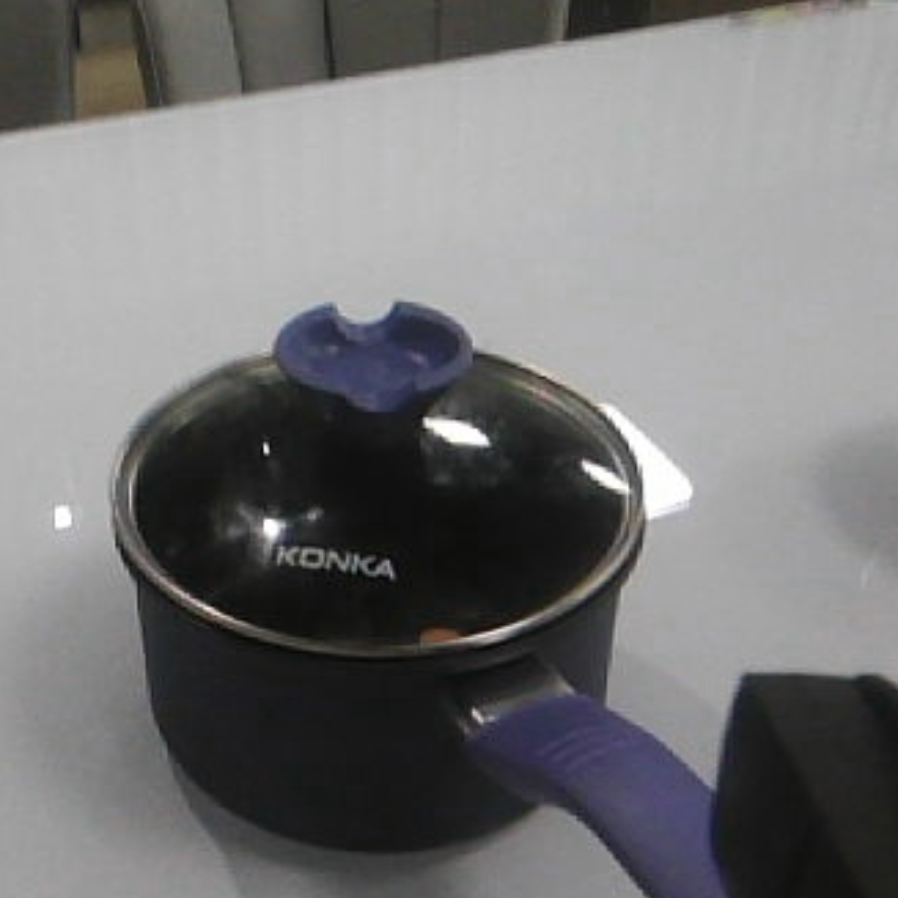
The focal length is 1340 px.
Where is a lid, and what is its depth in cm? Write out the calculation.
Location: (377, 487)
Endpoints: (116, 490), (637, 472)
Size in pixels = √((637 - 116)² + (490 - 472)²) = 521 px
Real size ≈ 16.7 cm
Distance from the camera = focal length · real size / size in pixels = 1340 · 16.7 / 521 = 43.0 cm
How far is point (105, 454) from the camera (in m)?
0.61
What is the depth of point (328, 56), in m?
1.47
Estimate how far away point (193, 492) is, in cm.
43.1
